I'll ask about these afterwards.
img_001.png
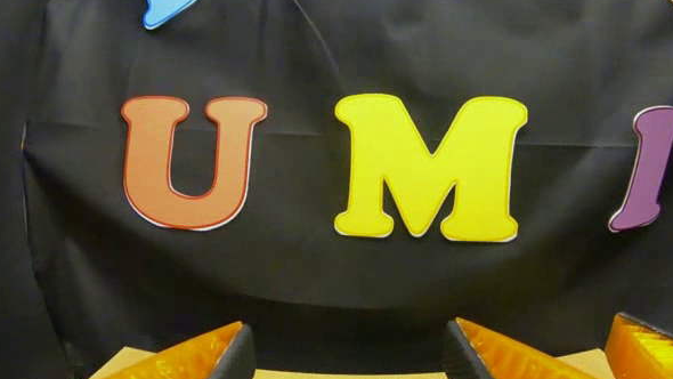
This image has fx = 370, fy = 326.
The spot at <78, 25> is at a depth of 0.617 m.
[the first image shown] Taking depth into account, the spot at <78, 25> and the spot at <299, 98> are 0.607 m apart.
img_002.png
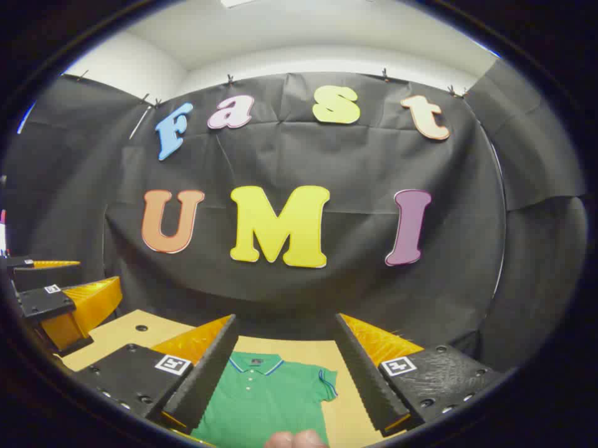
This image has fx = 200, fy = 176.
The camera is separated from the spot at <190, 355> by 0.069 m.
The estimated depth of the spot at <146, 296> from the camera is 0.681 m.
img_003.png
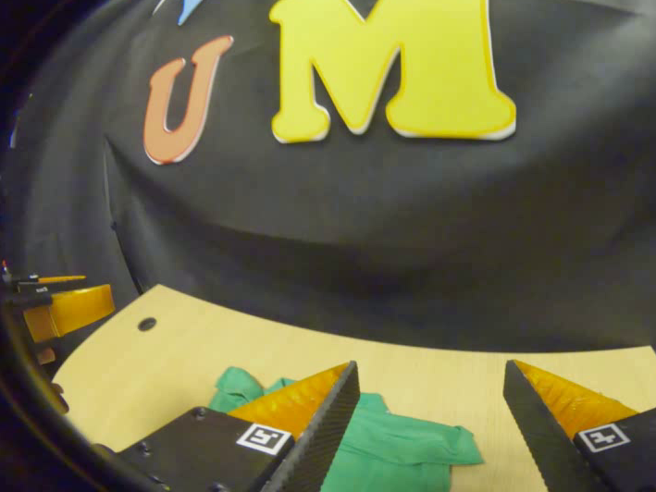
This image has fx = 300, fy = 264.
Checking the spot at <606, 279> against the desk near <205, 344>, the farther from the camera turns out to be the desk near <205, 344>.
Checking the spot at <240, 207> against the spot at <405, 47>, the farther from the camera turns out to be the spot at <240, 207>.
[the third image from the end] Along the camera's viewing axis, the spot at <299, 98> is 0.599 m out.
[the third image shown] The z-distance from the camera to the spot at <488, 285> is 0.360 m.
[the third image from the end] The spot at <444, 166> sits 0.593 m from the camera.
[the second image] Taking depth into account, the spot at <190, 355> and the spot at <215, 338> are 0.028 m apart.
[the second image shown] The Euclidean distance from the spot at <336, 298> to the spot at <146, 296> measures 0.874 m.
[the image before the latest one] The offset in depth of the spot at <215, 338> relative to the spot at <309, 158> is -0.623 m.
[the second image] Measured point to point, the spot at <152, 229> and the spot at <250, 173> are 0.505 m apart.
